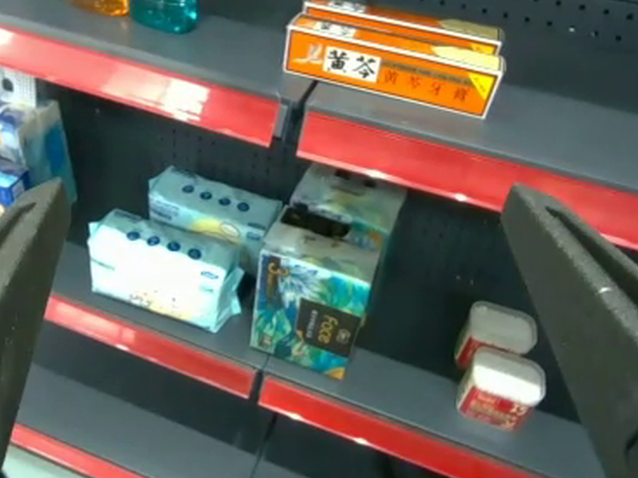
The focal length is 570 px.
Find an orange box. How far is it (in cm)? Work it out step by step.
Pixel: (446, 77)
Opposite edges: (288, 39), (494, 88)
Size in pixels = sqrt((494 - 288)**2 + (88 - 39)**2) = 212 px
Real size ~ 18.1 cm
Depth = focal length * real size / size in pixels = 570 * 18.1 / 212 = 48.7 cm
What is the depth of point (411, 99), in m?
0.505
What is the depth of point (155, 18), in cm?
57.1
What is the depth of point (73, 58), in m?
0.533
